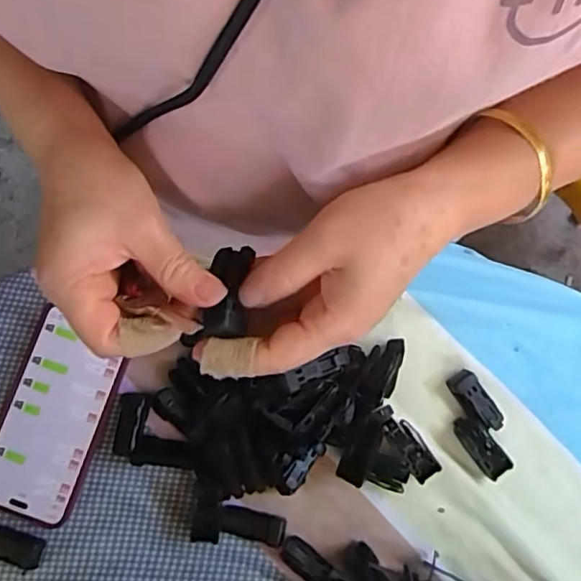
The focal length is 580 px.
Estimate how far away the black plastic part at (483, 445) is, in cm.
43.5
